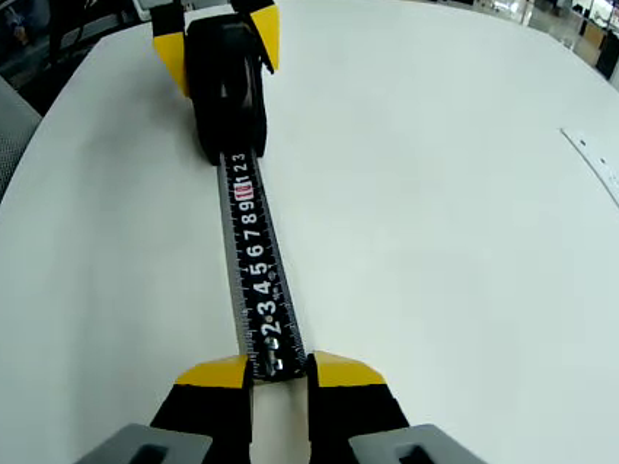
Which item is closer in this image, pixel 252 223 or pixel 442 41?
pixel 252 223

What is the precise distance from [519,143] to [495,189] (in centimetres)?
8.9

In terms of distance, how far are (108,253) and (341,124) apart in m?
0.188

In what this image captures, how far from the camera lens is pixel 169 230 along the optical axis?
6.58 inches

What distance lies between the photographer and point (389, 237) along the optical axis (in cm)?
17.2

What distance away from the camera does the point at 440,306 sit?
15.0cm

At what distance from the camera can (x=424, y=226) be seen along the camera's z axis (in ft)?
0.584

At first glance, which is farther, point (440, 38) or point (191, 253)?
point (440, 38)

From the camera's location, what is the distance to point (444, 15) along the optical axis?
474 mm

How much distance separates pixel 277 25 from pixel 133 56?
26.9cm

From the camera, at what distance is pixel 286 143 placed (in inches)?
8.35

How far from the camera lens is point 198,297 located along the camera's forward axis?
14.6 cm

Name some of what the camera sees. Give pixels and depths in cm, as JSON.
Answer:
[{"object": "blade", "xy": [257, 269], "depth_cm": 14.3}]

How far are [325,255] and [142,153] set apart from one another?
0.157m

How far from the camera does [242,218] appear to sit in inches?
6.24

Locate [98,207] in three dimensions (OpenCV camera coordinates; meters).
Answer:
(-0.142, -0.015, 0.173)

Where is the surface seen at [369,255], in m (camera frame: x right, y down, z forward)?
(0.032, 0.013, 0.165)

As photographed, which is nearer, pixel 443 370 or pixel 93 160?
pixel 443 370
